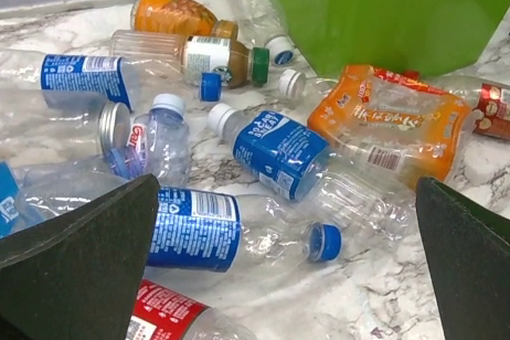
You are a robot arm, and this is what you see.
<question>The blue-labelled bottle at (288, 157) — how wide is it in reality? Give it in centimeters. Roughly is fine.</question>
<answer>6 cm</answer>
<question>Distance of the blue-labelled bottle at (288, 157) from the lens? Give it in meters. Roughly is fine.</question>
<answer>0.37 m</answer>
